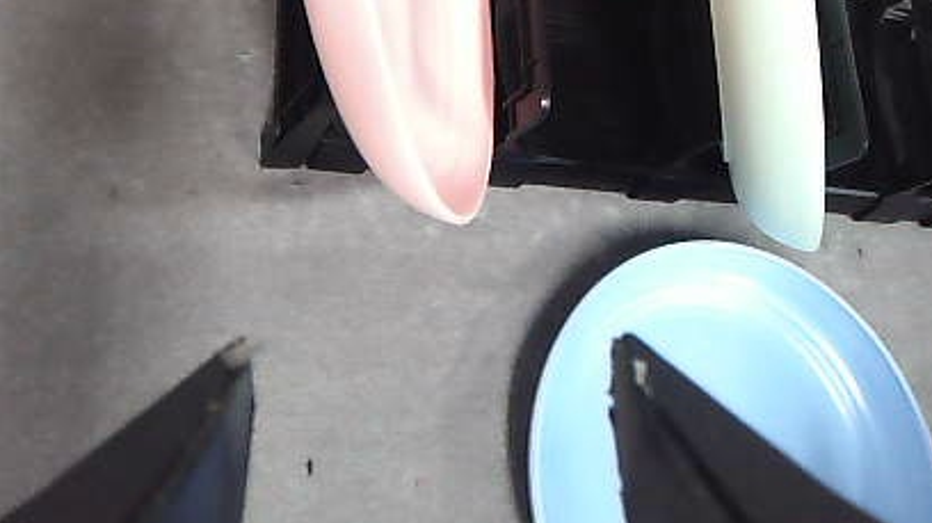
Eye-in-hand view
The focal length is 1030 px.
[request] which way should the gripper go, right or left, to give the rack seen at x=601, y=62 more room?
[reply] left
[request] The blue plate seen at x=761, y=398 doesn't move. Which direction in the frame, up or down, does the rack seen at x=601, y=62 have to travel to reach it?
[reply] down
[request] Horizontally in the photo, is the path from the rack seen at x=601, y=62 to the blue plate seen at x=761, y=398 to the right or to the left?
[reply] right
